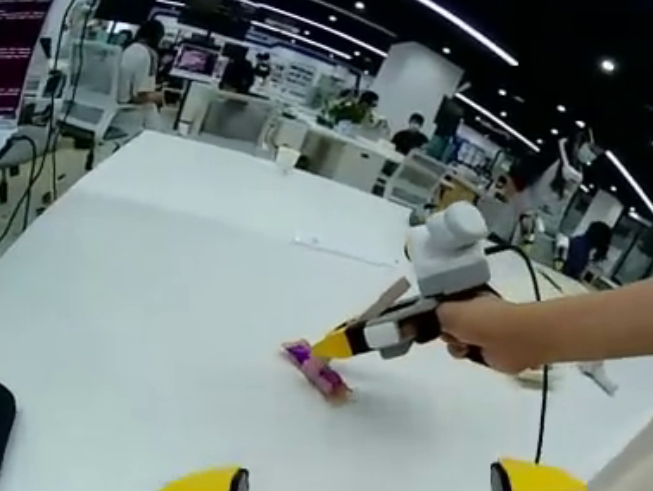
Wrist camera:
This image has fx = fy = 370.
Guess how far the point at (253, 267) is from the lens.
55.1 cm
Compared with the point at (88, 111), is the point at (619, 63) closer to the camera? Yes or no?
no
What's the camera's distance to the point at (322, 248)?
71.5 cm
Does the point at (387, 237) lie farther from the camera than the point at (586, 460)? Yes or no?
yes
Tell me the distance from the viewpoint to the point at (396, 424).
35.7 cm
